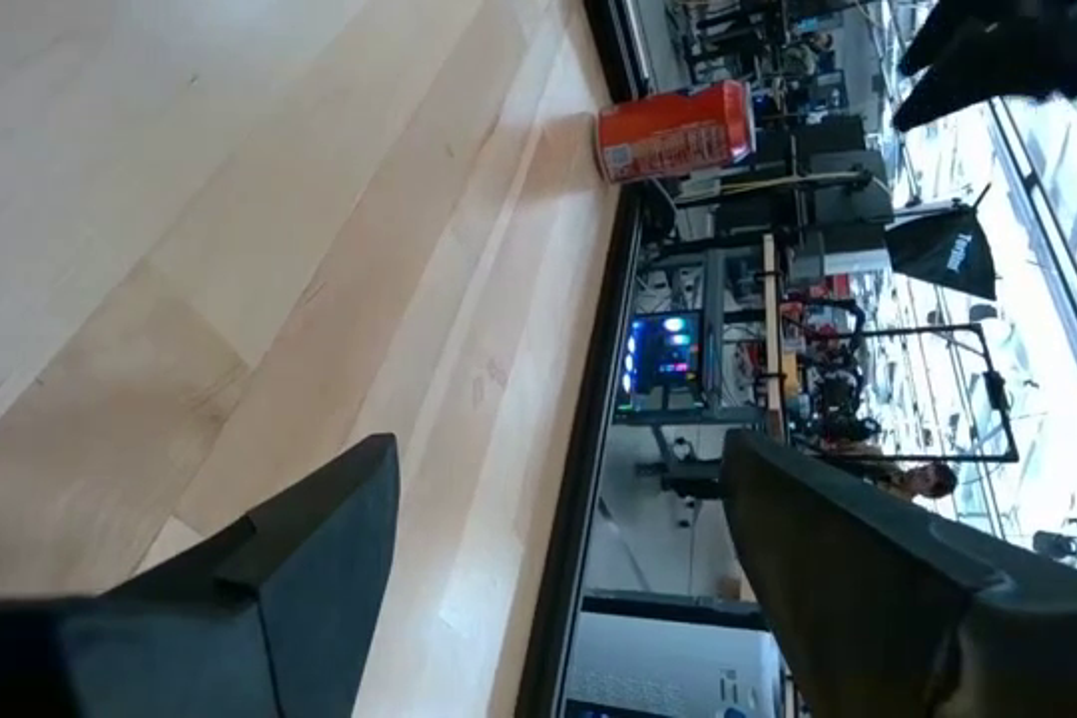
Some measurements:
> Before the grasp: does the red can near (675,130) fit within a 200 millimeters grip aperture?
Yes
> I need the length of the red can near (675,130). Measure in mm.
Roughly 121 millimeters
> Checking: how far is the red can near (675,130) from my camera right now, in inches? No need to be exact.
Roughly 20 inches
